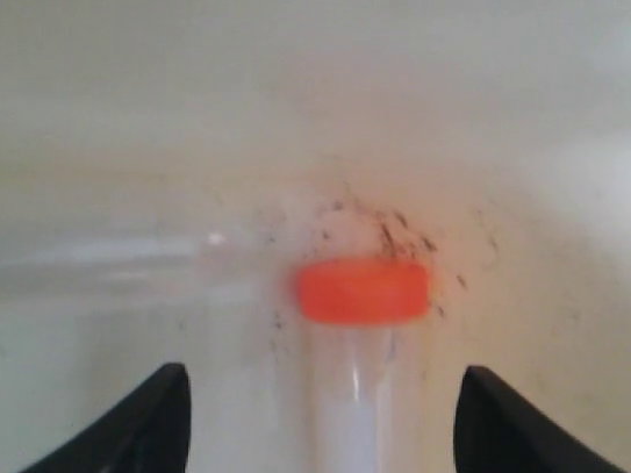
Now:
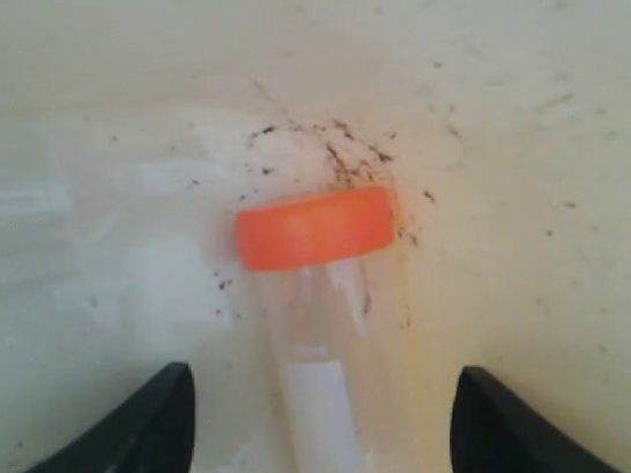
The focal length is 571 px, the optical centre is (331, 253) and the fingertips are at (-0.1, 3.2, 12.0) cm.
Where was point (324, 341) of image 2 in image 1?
[357, 386]
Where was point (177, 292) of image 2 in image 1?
[243, 325]
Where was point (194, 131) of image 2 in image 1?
[277, 201]
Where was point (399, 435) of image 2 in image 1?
[405, 466]
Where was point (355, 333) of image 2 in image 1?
[383, 383]
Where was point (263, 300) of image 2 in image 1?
[311, 344]
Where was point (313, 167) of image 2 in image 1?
[367, 241]
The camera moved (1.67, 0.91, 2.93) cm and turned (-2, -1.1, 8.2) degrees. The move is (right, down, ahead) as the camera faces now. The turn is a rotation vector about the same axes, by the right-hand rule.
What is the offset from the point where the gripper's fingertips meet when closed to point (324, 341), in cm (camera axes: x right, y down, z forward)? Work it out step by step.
Match in image 1: (357, 386)
Lens distortion: small
Corrected for the turn = (357, 386) rotated by (2, 1.1, -8.2) degrees = (385, 360)
Shift in x = 385 − 324 = 61 px
Pixels from centre = 385 − 331 = 54 px
Depth = (focal length × move right − pixels from centre × move ahead) / shift = (571 × 1.67 − 54 × 2.93) / 61 = (953.57 − 158.22) / 61 = 795.35 / 61 = 13.0 cm
Right of the camera = (x − centre x) × depth / focal length = (324 − 331) × 13.0 / 571 = -0.2 cm
Down from the camera = (y − centre y) × depth / focal length = (341 − 253) × 13.0 / 571 = 2.0 cm
From the fingertips = (right, down, depth) − fingertips = (-0.2, 2.0, 13.0) − (-0.1, 3.2, 12.0) = (-0.1, -1.2, 1.0) cm
Would the fingertips close on that exact spot? maybe
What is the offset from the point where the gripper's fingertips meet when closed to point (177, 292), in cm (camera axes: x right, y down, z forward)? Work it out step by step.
Match in image 1: (243, 325)
Lens distortion: small
Corrected for the turn = (243, 325) rotated by (2, 1.1, -8.2) degrees = (264, 316)
Shift in x = 264 − 177 = 87 px
Pixels from centre = 264 − 331 = -67 px
Depth = (focal length × move right − pixels from centre × move ahead) / shift = (571 × 1.67 − (-67) × 2.93) / 87 = (953.57 − (-196.31)) / 87 = 1149.88 / 87 = 13.2 cm
Right of the camera = (x − centre x) × depth / focal length = (177 − 331) × 13.2 / 571 = -3.6 cm
Down from the camera = (y − centre y) × depth / focal length = (292 − 253) × 13.2 / 571 = 0.9 cm
From the fingertips = (right, down, depth) − fingertips = (-3.6, 0.9, 13.2) − (-0.1, 3.2, 12.0) = (-3.5, -2.3, 1.2) cm
Would the fingertips close on that exact spot? no
